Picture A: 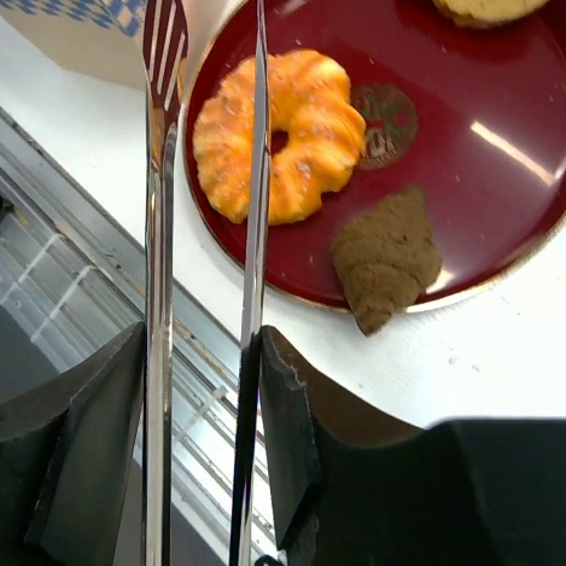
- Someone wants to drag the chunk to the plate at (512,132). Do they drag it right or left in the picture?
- right
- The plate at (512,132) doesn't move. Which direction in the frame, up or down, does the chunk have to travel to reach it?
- up
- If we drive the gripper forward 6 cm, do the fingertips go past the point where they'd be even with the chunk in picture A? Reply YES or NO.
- NO
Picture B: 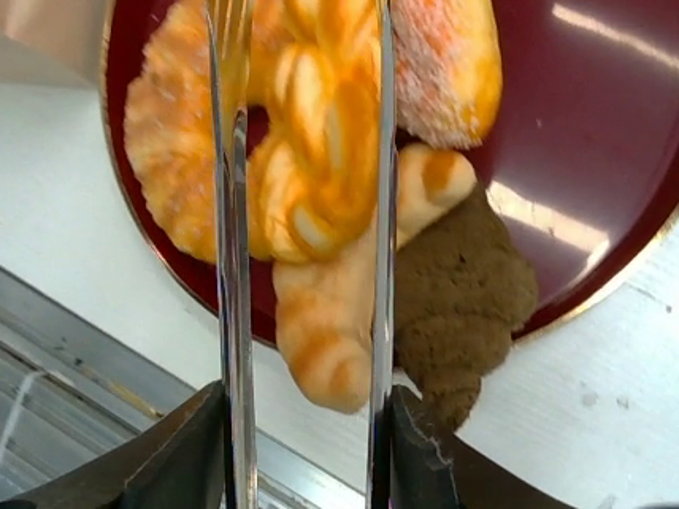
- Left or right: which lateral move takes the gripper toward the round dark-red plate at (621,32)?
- right
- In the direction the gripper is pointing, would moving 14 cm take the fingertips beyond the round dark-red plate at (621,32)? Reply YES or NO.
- NO
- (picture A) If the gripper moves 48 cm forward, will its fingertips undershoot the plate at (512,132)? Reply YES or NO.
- NO
